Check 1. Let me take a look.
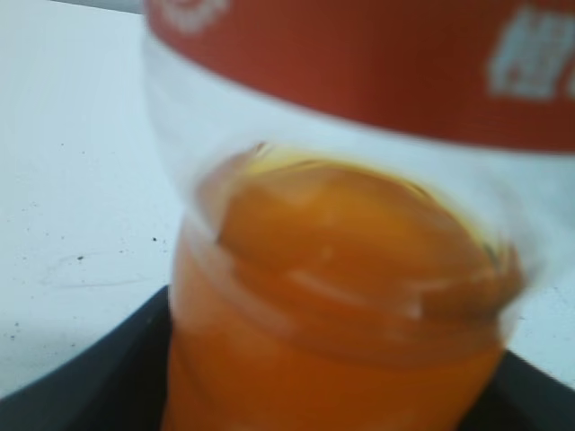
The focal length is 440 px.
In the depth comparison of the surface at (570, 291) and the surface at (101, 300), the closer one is the surface at (101, 300).
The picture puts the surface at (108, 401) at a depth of seventy millimetres.
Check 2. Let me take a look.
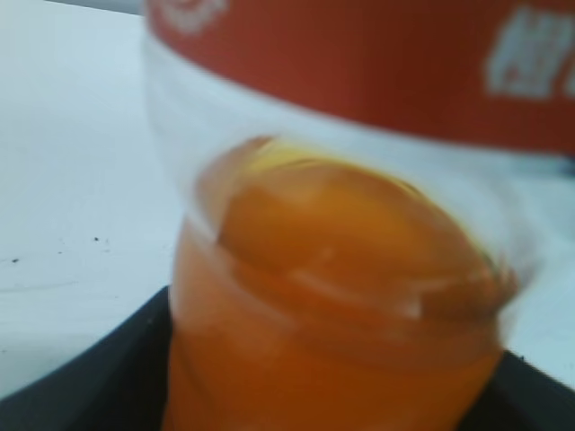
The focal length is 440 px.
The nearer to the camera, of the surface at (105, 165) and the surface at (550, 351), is the surface at (550, 351).
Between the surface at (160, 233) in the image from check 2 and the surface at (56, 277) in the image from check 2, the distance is forty-four millimetres.
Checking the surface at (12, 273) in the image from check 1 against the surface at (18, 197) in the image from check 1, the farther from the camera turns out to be the surface at (18, 197) in the image from check 1.
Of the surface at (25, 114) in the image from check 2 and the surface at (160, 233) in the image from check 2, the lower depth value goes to the surface at (160, 233) in the image from check 2.
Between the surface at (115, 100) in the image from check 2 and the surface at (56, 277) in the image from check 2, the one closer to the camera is the surface at (56, 277) in the image from check 2.
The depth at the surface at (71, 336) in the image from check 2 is one hundred forty-four millimetres.
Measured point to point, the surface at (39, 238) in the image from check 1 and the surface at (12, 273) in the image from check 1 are twenty millimetres apart.
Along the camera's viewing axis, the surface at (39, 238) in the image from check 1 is one hundred seventy-six millimetres out.
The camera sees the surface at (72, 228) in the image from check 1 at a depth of one hundred eighty-three millimetres.
